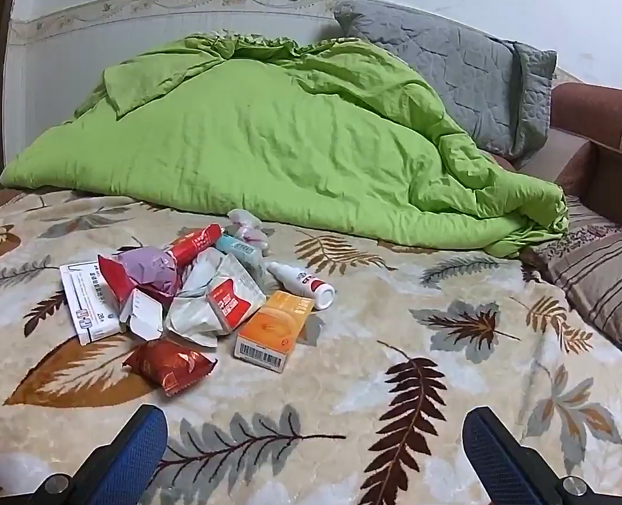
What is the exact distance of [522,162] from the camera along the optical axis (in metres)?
0.914

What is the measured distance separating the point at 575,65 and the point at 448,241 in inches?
39.64

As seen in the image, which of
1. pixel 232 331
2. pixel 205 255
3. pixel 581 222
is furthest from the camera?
pixel 581 222

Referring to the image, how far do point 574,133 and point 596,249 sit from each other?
45.2 centimetres

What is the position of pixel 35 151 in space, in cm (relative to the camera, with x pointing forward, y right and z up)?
(62.1, -62.8, 26.2)

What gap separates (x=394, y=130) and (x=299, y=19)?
481 millimetres

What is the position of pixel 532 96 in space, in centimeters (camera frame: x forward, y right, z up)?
(78.3, 59.9, 45.6)

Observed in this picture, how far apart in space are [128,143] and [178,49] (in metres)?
0.311

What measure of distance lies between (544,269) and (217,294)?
606mm

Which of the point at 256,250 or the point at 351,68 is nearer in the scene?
the point at 256,250

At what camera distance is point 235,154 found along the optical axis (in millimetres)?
673

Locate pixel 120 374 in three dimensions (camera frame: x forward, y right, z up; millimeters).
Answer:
(251, -158, -95)

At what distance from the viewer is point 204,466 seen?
0.630 feet

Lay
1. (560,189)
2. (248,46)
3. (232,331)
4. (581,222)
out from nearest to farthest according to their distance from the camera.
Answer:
(232,331) → (560,189) → (581,222) → (248,46)

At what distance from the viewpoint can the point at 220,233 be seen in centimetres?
40.5

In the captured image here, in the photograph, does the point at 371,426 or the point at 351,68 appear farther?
the point at 351,68

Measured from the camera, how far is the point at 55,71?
2.878ft

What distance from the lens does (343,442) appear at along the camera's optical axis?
22.8cm

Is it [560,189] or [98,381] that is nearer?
[98,381]

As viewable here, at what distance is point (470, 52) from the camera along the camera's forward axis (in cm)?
81.2

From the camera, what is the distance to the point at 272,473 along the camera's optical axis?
19.7cm

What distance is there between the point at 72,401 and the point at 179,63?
75.1cm

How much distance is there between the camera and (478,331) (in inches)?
15.85
